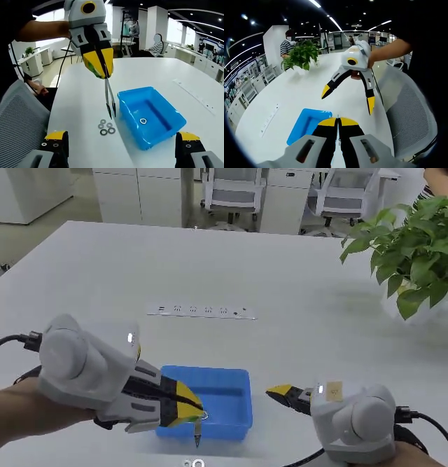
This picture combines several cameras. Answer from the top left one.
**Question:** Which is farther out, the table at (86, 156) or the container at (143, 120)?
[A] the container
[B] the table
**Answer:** A

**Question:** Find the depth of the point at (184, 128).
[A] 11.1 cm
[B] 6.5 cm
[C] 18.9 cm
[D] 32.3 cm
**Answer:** C

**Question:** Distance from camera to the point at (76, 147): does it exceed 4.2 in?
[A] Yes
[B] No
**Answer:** A

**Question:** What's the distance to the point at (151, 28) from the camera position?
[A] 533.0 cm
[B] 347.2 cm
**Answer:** B

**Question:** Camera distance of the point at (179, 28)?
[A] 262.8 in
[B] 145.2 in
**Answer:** B

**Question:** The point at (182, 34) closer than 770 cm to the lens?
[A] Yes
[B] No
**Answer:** A

